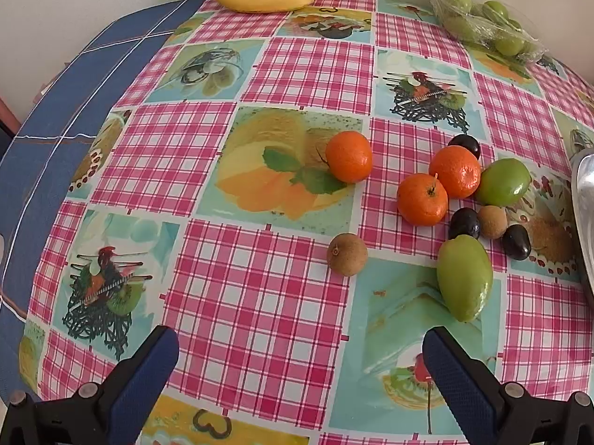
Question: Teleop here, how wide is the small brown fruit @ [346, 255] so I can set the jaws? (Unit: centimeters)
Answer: 2.5 cm.

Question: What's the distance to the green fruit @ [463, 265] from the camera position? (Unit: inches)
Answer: 6.0 in.

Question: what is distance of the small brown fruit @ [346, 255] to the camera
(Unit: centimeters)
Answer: 17.0 cm.

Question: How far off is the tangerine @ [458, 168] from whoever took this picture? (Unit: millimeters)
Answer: 175 mm.

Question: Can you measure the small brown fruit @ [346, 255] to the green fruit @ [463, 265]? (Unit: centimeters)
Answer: 7.3 cm.

